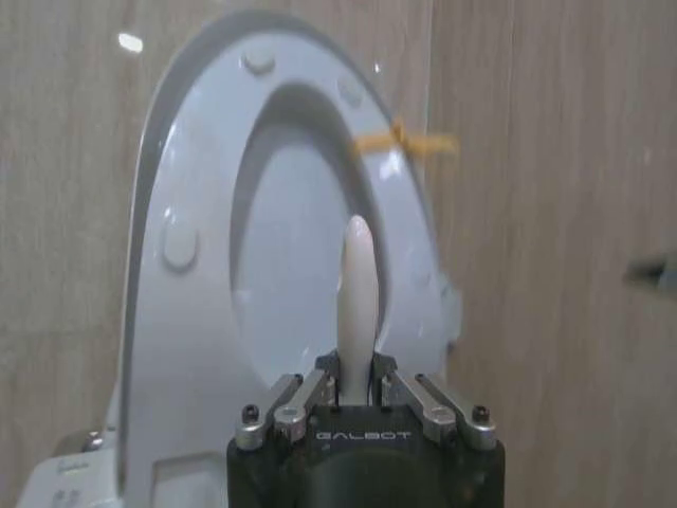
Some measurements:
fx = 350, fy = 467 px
Q1. Figure out whether the spot at pixel (640, 297) or the spot at pixel (512, 305) is nearer the camera. Return JSON.
A1. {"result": "spot at pixel (640, 297)"}

Q2. Check which of the spot at pixel (567, 177) and the spot at pixel (51, 54) is farther from the camera. Return JSON.
A2. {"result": "spot at pixel (567, 177)"}

Q3. The spot at pixel (94, 143) is how far from the camera in inches? Return JSON.
A3. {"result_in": 23.6}

Q4. Between the spot at pixel (190, 356) and the spot at pixel (50, 35), how much farther out is the latter in inches? Return JSON.
A4. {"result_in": 9.3}

Q5. Tell me how far it is between the spot at pixel (190, 356) and the spot at pixel (512, 305). [inches] Return JSON.
A5. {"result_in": 26.7}

Q6. Any idea how far the spot at pixel (640, 297) is from the spot at pixel (567, 177) in inches? Return JSON.
A6. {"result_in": 8.1}

Q7. Report the point-to-point distance between the spot at pixel (51, 54) and the spot at pixel (94, 143). [inches] Return JSON.
A7. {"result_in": 4.6}

